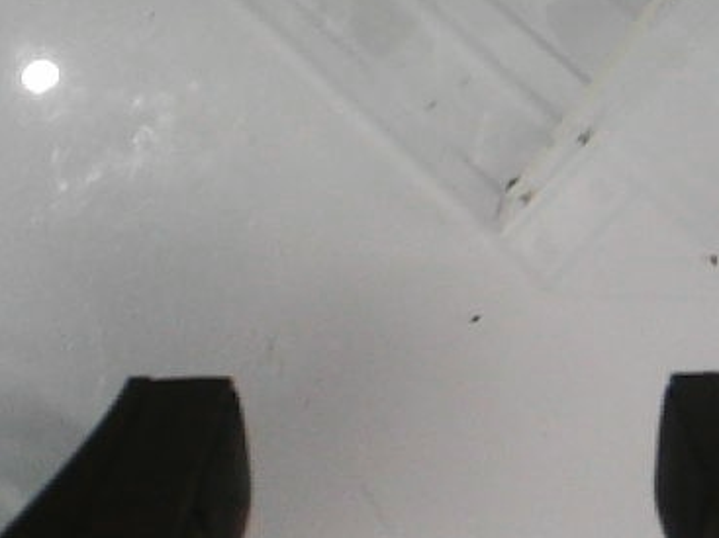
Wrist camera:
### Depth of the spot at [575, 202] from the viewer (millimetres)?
347 mm

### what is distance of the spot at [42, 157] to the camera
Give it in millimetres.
355 mm

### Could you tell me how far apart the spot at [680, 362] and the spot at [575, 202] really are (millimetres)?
67 mm

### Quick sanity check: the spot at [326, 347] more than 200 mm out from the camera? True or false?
True

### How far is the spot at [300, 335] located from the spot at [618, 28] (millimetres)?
171 mm

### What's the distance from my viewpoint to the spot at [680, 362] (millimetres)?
330 mm

